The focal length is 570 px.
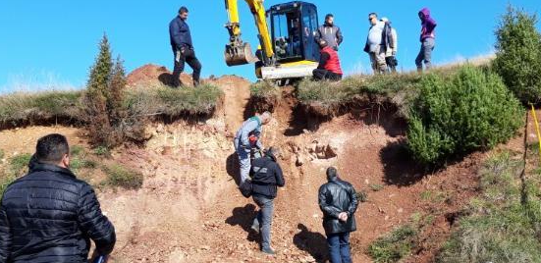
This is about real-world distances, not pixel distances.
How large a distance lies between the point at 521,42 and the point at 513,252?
5.55m

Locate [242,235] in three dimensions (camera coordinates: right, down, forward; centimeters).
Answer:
(-55, 200, 1095)

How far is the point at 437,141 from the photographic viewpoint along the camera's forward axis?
1094 centimetres

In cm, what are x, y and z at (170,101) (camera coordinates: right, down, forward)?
(-231, -69, 1335)

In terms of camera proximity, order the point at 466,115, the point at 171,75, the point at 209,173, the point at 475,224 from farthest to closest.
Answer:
the point at 171,75
the point at 209,173
the point at 466,115
the point at 475,224

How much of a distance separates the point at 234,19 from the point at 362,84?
417 centimetres

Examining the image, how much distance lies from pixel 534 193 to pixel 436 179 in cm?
207

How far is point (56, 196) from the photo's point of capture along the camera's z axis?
4242 millimetres

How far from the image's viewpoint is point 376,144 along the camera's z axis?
41.2ft

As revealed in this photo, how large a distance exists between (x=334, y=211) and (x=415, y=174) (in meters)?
3.03

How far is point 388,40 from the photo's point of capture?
15205 mm

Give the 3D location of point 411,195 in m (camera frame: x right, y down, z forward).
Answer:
(2.81, 1.28, 11.11)

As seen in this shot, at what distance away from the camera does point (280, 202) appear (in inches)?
477

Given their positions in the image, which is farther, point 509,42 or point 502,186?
point 509,42

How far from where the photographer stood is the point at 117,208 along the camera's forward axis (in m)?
11.4

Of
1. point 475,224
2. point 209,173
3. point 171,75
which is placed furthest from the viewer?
point 171,75

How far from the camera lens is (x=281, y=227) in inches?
444

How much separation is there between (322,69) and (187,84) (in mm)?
3670

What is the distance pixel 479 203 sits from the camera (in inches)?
373

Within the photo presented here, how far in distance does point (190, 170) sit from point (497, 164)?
256 inches

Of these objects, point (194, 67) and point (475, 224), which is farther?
point (194, 67)

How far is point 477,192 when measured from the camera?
9918mm

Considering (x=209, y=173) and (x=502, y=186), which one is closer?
(x=502, y=186)
